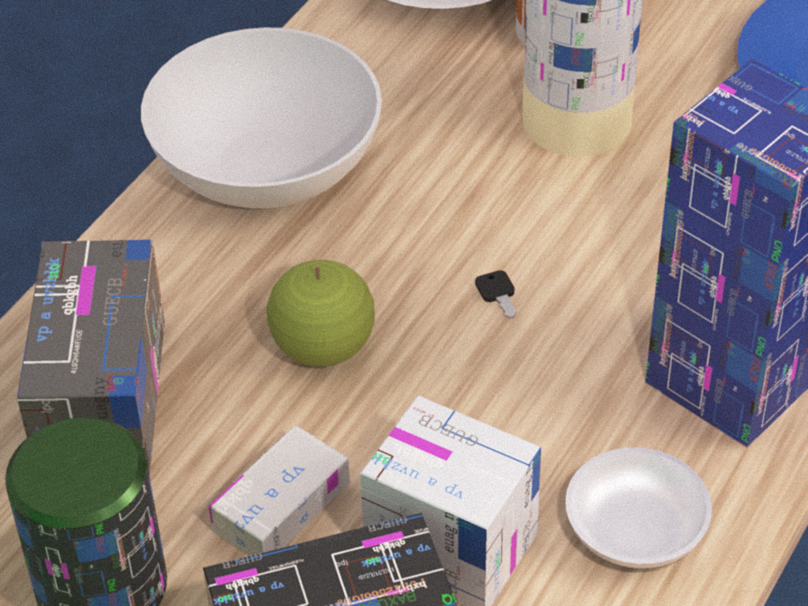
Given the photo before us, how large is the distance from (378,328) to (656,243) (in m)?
0.196

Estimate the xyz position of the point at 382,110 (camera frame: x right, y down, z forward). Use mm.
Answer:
(-15, -136, 1387)

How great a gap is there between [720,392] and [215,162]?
1.292 feet

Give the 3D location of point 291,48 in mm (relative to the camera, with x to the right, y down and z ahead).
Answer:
(-78, -176, 1368)

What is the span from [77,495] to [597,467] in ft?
1.007

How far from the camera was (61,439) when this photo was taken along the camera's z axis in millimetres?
1045

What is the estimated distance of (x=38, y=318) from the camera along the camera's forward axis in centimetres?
115.5

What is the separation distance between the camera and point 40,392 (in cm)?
111.5

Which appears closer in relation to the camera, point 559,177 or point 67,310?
point 67,310

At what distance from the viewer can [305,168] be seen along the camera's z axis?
1341 mm

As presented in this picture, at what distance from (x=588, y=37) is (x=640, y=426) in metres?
0.262

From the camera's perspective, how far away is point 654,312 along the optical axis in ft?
3.811

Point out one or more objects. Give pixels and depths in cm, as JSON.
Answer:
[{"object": "key", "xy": [497, 290], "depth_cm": 126.0}, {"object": "box", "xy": [95, 337], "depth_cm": 114.4}]

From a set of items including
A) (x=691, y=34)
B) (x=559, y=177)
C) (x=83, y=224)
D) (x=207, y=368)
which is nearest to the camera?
(x=207, y=368)

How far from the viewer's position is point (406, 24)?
1.451 m

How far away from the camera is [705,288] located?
1114 mm

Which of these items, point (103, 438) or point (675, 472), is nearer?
point (103, 438)

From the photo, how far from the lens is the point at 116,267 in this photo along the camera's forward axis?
1182 millimetres
